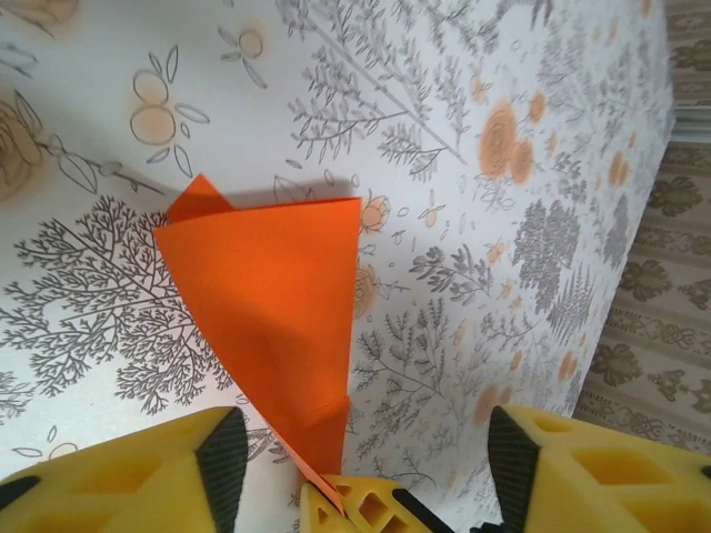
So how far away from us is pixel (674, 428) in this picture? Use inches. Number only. 23.5
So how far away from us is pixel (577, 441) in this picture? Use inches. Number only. 2.8
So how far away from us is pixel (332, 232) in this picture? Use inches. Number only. 7.1
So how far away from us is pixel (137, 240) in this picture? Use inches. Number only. 5.1
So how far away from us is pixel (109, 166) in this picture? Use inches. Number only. 4.7
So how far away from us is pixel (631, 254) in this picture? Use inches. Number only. 27.0
